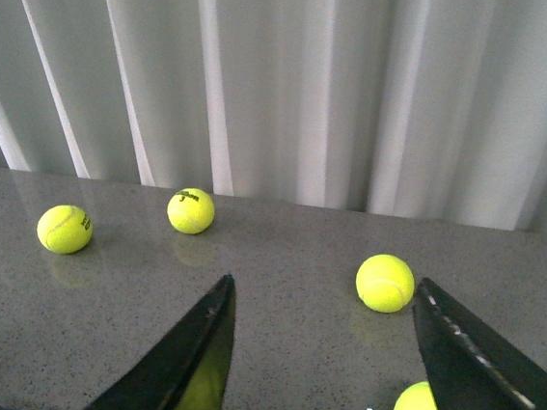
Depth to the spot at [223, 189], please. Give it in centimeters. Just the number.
71
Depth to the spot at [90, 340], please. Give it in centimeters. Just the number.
43
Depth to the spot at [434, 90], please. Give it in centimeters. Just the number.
53
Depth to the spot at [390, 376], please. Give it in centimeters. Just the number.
39
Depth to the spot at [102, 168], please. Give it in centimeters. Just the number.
76
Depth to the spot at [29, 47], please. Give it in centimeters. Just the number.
64
